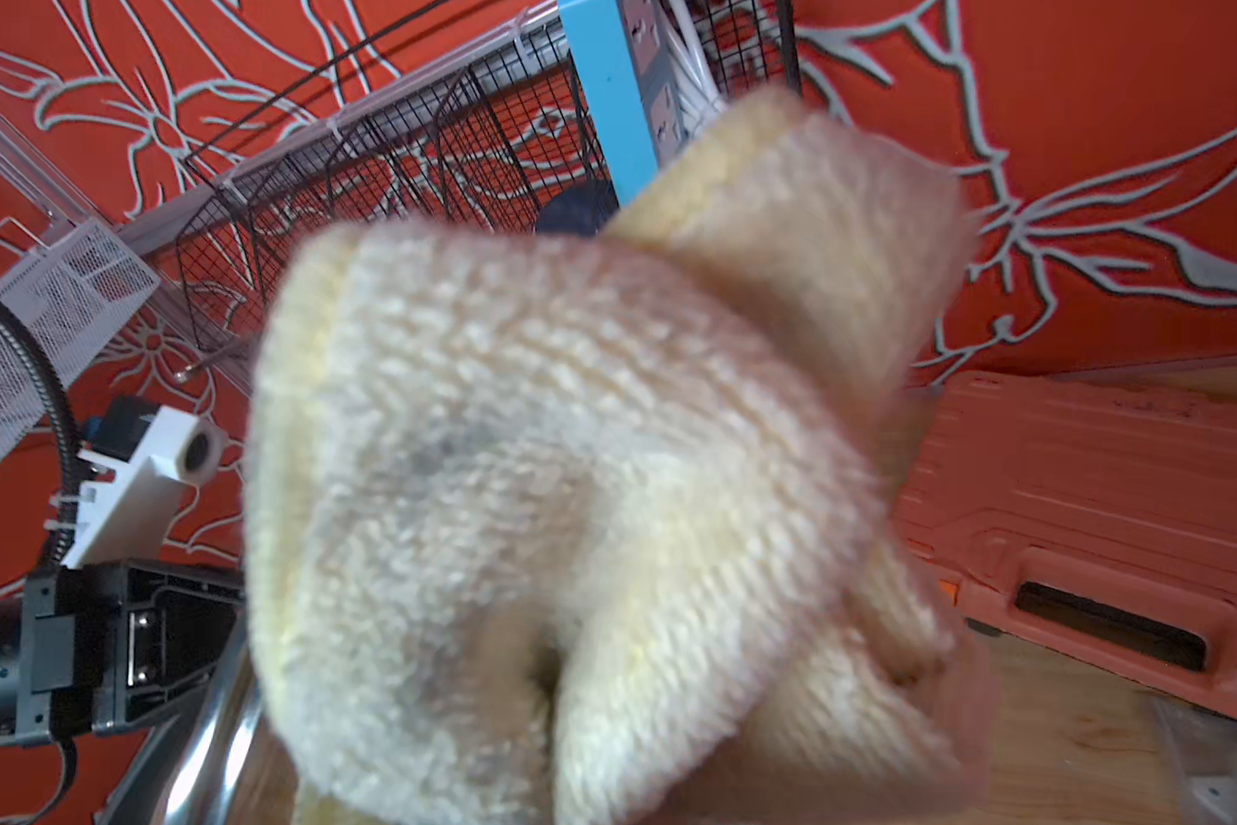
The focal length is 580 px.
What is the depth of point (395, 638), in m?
0.062
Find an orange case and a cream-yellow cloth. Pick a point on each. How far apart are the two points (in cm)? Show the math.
Orange case: at (1215, 516), depth ≈ 35.1 cm
Cream-yellow cloth: at (723, 677), depth ≈ 6.2 cm
Difference across the image ≈ 38.2 cm
Depth difference = 35.1 − 6.2 = 28.9 cm
Straight-line distance = √(difference across the image² + depth difference²) = √(38.2² + 28.9²) = 47.9 cm
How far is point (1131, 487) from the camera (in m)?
0.379
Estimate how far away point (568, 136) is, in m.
0.481
